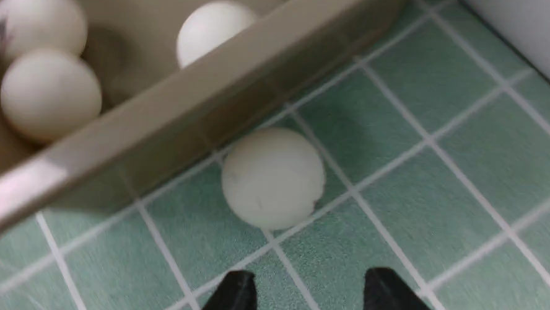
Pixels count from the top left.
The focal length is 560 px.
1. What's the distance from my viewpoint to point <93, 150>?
roughly 0.16 m
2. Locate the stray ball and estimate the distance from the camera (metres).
<272, 178>, 0.21 m
